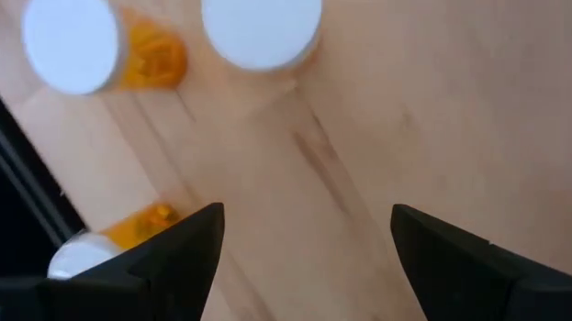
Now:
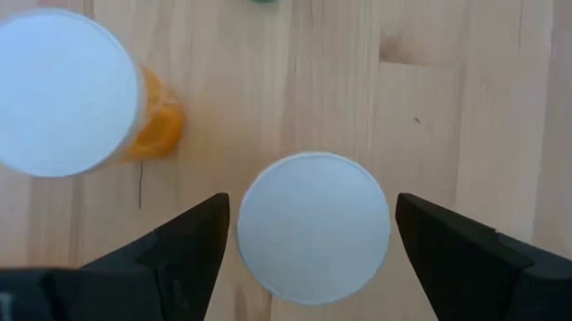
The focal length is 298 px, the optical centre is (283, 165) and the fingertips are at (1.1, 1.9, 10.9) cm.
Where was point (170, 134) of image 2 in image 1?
[176, 65]
